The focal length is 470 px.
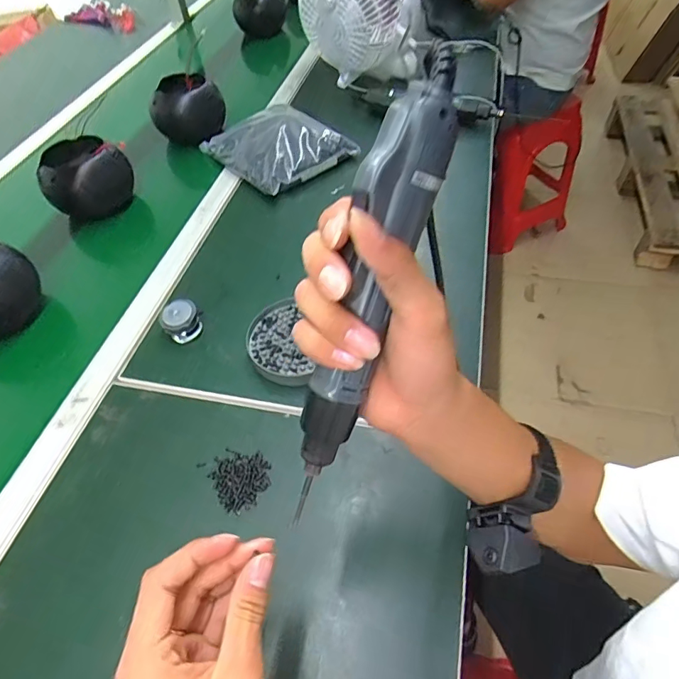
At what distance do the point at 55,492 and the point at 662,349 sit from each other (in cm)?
154.6

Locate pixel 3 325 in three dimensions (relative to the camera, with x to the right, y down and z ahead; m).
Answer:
(-0.413, -0.017, 0.575)

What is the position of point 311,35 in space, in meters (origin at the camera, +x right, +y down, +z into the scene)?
(-0.058, -0.627, 0.964)

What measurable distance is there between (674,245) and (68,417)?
1.730m

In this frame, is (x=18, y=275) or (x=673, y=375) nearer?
(x=18, y=275)

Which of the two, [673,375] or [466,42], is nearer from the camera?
[466,42]

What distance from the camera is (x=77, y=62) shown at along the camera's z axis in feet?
4.787

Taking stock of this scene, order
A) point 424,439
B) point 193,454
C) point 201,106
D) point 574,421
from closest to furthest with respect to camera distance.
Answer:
point 424,439 → point 193,454 → point 201,106 → point 574,421

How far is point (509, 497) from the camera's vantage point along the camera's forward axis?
0.333 meters

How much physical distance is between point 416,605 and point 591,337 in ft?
4.228

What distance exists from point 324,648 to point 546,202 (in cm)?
171.0

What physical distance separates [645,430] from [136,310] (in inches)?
50.26

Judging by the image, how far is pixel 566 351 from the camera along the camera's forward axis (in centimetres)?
142.1

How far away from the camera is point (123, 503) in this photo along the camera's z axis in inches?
17.36

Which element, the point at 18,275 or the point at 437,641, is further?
the point at 18,275

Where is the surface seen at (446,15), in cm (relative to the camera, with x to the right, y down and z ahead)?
(24.3, -73.7, 106.7)

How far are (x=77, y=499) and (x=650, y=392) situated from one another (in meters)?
1.399

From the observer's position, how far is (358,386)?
0.830 feet

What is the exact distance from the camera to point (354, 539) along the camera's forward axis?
40.9cm

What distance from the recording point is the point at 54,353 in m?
0.684

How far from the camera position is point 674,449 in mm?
1202

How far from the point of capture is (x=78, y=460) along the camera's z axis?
469mm

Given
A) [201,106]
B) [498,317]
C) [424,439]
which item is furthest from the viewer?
[498,317]
